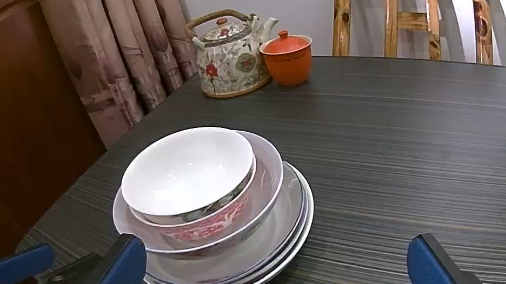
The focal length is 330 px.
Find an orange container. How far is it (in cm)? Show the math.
Location: (288, 53)
Endpoints: (285, 30), (285, 86)
Size in pixels = 86 - 30 = 56 px
Real size ≈ 9.3 cm
Distance from the camera = focal length * real size / size in pixels = 330 * 9.3 / 56 = 54.8 cm
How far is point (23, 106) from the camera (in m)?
0.742
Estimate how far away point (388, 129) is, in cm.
41.1
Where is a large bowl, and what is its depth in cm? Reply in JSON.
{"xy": [189, 169], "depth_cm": 28.2}
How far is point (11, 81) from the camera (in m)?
0.699
